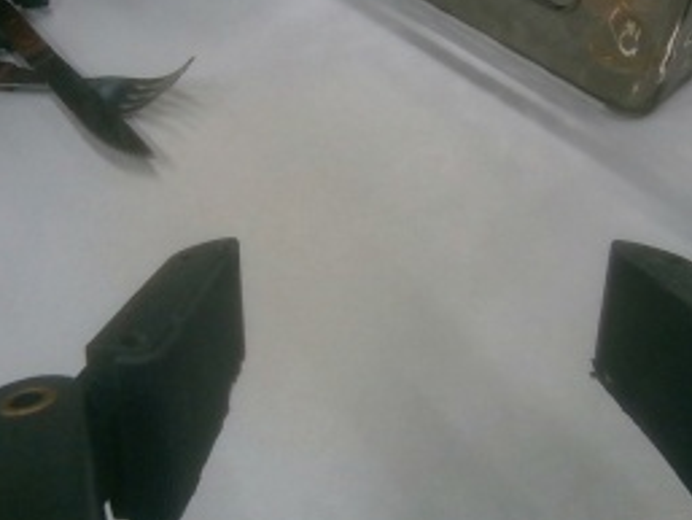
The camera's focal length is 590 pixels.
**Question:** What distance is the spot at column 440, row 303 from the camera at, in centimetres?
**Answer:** 18.7

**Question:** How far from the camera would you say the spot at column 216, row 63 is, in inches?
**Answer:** 10.7

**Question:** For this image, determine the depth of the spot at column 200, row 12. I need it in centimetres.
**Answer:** 29.7

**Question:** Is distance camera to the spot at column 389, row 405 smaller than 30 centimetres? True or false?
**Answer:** true

